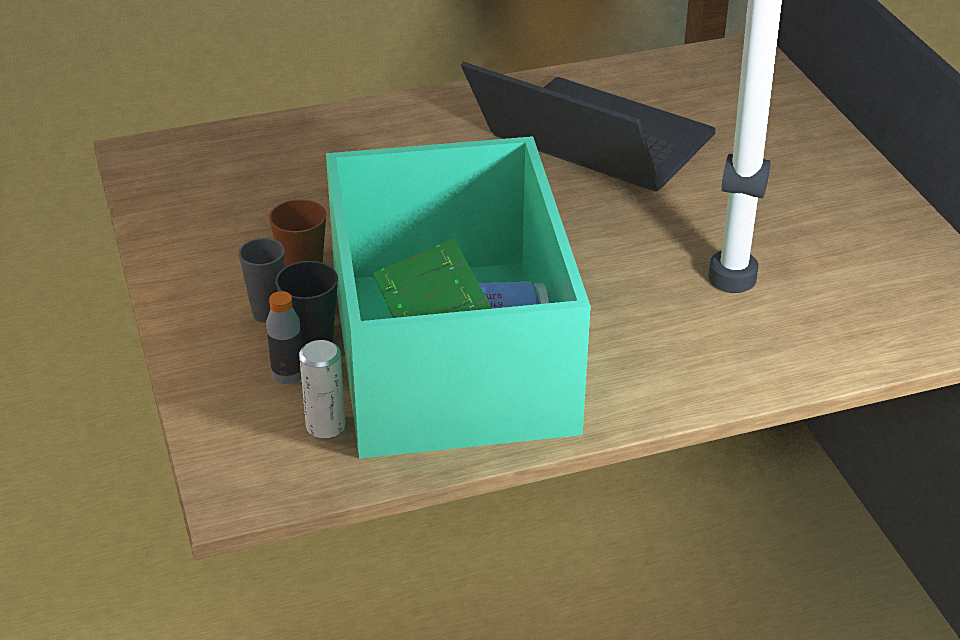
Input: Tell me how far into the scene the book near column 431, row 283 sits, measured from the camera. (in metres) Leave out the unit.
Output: 2.06
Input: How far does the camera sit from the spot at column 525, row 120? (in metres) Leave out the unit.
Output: 2.52
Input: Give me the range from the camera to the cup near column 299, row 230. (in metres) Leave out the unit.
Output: 2.33
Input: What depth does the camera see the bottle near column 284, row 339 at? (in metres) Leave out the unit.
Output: 2.09
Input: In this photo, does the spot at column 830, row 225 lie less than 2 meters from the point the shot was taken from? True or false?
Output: false
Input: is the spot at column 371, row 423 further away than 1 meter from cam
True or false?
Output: true
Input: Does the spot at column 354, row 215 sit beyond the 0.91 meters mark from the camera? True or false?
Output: true
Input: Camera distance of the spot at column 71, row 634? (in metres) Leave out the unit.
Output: 2.67
